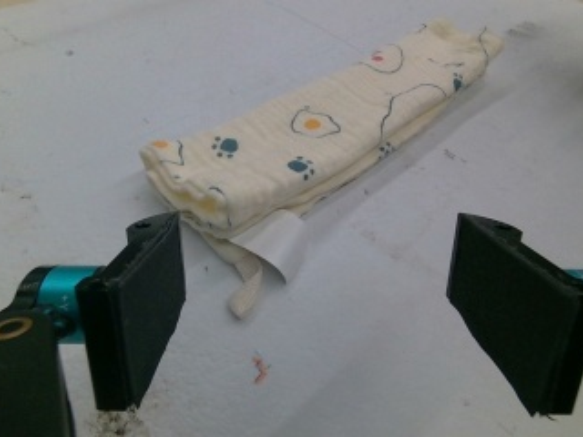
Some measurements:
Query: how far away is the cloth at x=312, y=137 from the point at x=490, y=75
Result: 0.211 meters
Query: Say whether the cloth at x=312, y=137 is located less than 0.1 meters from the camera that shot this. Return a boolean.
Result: false
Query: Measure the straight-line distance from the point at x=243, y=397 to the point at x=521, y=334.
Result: 0.113 meters
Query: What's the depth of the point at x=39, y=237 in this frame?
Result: 0.190 meters
